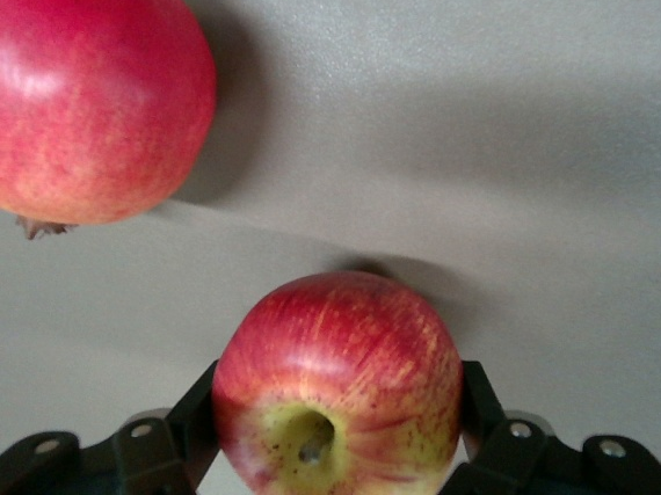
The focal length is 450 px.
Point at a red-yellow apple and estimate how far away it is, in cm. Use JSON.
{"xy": [336, 393], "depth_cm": 11.2}
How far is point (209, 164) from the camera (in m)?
0.167
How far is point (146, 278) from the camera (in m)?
0.188
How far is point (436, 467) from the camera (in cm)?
11.7
